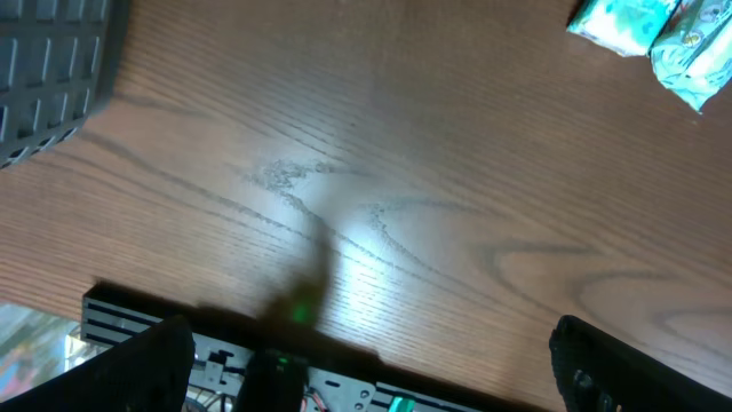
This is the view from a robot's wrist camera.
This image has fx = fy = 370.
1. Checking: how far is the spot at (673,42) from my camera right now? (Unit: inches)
It's roughly 9.7 inches from the lens.
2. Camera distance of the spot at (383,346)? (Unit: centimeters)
Close to 39.5 centimeters.
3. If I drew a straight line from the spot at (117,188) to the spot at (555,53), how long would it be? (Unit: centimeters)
Somewhere around 38.9 centimeters.
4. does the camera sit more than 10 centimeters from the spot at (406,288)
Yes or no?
Yes.
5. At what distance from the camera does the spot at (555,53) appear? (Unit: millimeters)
Approximately 279 millimeters.
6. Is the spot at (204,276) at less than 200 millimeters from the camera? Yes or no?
No.
